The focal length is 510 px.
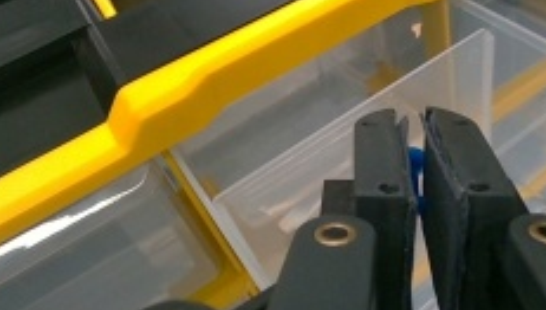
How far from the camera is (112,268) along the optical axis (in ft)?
0.640

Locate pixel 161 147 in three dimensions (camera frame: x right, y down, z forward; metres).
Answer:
(-0.032, -0.002, 0.161)

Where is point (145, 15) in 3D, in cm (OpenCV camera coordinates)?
(-4.6, -5.1, 19.4)

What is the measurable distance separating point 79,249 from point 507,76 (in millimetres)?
161

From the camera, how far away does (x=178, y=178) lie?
18.1cm

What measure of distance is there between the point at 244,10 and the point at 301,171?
5.9 cm

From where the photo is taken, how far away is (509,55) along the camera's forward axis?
17.2cm

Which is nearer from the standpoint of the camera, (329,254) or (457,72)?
(329,254)

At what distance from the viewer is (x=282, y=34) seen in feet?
0.540

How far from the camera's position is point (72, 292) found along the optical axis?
0.193 m

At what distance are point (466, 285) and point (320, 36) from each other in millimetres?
112

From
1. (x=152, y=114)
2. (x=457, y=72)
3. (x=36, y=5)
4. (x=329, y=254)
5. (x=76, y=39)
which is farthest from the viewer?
(x=36, y=5)

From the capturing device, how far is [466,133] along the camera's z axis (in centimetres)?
9.3

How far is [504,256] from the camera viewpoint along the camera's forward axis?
7.1 centimetres

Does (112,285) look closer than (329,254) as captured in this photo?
No

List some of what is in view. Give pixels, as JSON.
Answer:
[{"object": "pulled-out clear drawer", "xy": [516, 124]}]

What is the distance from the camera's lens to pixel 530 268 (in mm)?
61

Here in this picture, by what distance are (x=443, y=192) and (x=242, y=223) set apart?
3.63 inches
